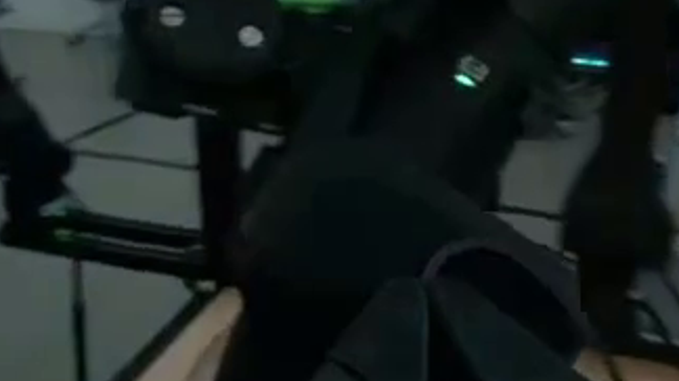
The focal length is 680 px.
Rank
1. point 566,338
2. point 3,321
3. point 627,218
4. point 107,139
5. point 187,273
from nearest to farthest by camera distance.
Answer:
point 566,338
point 627,218
point 187,273
point 3,321
point 107,139

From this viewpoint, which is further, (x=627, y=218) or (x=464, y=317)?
(x=627, y=218)

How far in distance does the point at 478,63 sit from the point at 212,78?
0.231 ft

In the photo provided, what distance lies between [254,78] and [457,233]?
0.068 meters

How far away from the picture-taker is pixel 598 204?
0.553m

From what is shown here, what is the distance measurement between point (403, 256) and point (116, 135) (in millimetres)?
3351

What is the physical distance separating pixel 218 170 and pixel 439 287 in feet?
1.825

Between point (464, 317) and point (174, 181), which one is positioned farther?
point (174, 181)

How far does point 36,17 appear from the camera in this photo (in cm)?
472.9

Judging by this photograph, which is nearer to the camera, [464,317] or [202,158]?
[464,317]

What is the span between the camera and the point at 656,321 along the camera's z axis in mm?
584

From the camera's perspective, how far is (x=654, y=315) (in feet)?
1.938

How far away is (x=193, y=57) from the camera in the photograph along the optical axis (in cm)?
16.3

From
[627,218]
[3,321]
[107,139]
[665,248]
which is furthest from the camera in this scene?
[107,139]

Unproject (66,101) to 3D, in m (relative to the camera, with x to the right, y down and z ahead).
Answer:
(-1.514, -0.493, 3.790)

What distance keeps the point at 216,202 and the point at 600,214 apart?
1.127 ft

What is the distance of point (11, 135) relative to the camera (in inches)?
27.13

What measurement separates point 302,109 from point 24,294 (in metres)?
2.012

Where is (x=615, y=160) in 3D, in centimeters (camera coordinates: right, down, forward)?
(22.1, -2.4, 53.9)

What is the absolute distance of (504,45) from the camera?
0.184 meters

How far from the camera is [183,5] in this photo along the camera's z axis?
164mm

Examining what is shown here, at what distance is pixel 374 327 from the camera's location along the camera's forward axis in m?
0.084

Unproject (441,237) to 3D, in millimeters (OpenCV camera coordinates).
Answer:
(19, 9, 130)
